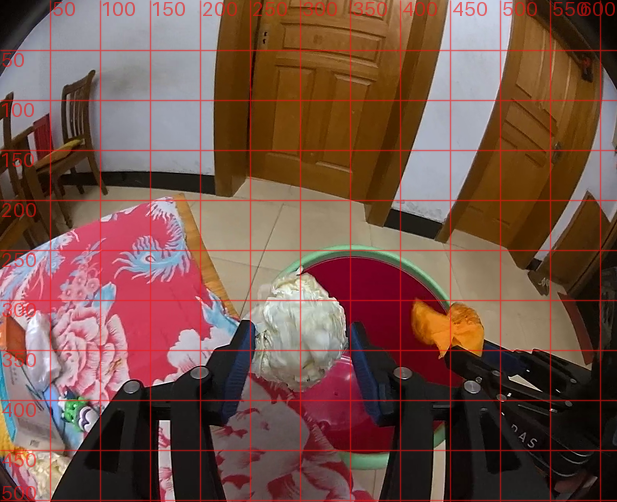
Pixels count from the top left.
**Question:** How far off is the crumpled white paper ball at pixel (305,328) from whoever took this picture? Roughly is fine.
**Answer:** 97 millimetres

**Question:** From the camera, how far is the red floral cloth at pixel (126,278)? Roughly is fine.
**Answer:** 190 millimetres

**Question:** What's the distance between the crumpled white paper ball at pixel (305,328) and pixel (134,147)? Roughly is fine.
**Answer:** 1655 millimetres

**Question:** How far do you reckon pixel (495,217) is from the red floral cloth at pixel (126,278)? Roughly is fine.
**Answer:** 1948 millimetres

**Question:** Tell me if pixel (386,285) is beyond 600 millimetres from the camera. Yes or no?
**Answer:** no

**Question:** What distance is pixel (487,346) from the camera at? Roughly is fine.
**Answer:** 144 millimetres

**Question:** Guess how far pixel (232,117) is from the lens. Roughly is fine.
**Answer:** 1056 millimetres

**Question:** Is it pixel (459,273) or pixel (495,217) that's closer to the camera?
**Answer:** pixel (459,273)

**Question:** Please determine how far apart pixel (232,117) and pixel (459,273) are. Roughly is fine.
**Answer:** 1472 millimetres

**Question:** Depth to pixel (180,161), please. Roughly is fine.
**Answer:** 1198 millimetres

